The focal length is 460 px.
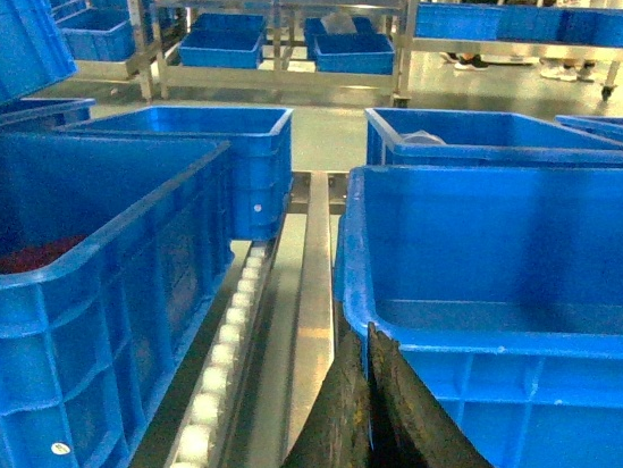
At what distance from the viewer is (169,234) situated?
15.60 inches

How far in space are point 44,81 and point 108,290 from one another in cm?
80.2

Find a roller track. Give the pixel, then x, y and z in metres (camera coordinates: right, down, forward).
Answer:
[220,361], at (-0.088, 0.125, 0.445)

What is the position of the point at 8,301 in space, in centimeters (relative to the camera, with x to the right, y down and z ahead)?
(-14.5, 3.3, 22.2)

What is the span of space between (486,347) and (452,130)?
910mm

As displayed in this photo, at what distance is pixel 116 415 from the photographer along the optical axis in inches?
11.78

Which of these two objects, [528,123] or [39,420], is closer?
[39,420]

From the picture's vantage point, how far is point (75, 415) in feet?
0.865

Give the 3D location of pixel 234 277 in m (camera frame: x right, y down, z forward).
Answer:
(-0.113, 0.064, 0.675)

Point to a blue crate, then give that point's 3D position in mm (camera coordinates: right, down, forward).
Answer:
[67, 282], at (-126, 25, 239)

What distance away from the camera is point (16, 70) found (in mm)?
836

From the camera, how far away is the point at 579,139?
757 millimetres

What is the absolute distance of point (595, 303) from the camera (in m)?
0.514

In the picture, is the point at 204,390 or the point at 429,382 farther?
the point at 204,390

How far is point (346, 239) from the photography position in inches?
11.59

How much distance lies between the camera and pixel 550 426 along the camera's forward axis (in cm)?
19.6

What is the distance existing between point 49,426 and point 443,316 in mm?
380

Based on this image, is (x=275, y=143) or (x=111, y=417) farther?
(x=275, y=143)

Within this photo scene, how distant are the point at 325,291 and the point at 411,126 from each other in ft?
1.982
